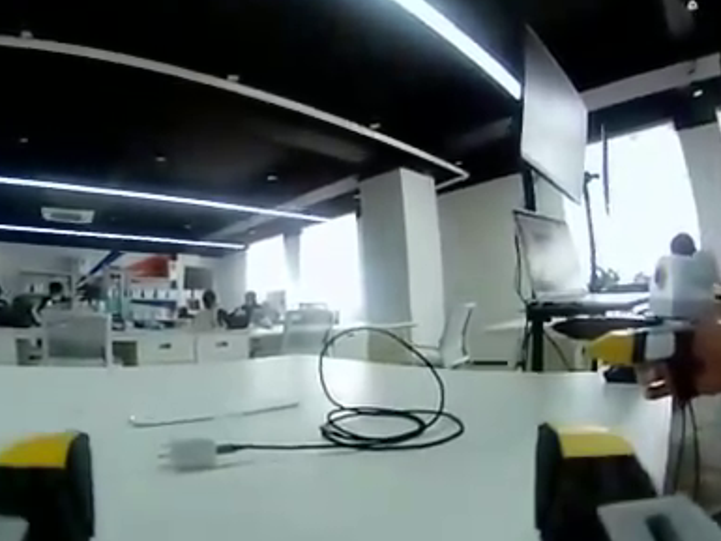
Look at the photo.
Pixel <399, 416> and pixel <562, 0>: how much farther off is the second one (meters)? No need to be exact.
Answer:
1.8m
What's the depth to pixel <624, 227> (meters)? No need to be exact.
Answer:
4.1m
What's the distance between pixel <306, 2> and pixel <382, 418> (meters)? No need to be exact.
Answer:
2.9m
What is the distance between the camera and pixel <113, 180> (meters)? No need to be exact.
Answer:
4.8m
How far off is pixel <272, 214> from whoever took this picture (meters)? No need to be exact.
Answer:
6.7m
Can you see whether pixel <382, 418> or pixel <306, 2> is farther from the camera?
Answer:
pixel <306, 2>
If you measured straight from pixel <272, 214> to pixel <562, 0> with a ruler, what would you get (meters)? No need to be exact.
Answer:
5.6m
Please compute the straight-line distance between pixel <399, 416> and pixel <624, 227>. Answer in meters. No need to be exact.
Answer:
4.9m
